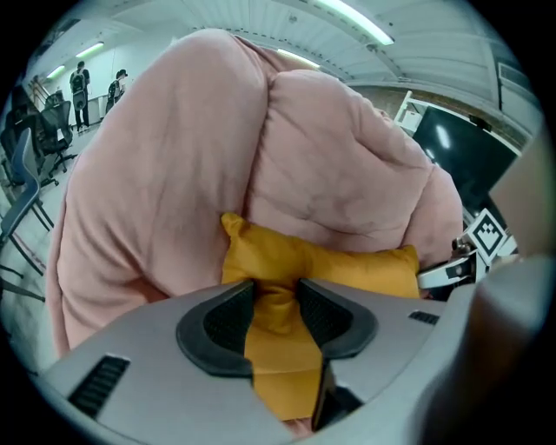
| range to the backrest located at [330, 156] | 14cm. |
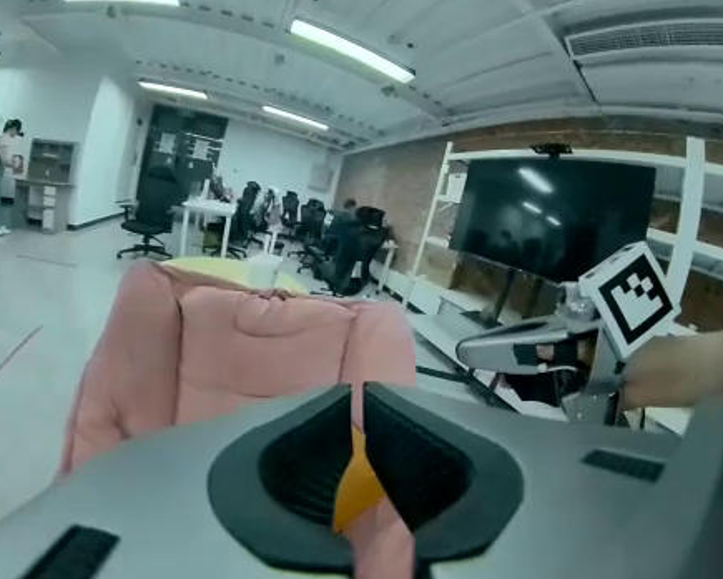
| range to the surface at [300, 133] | 426cm. |
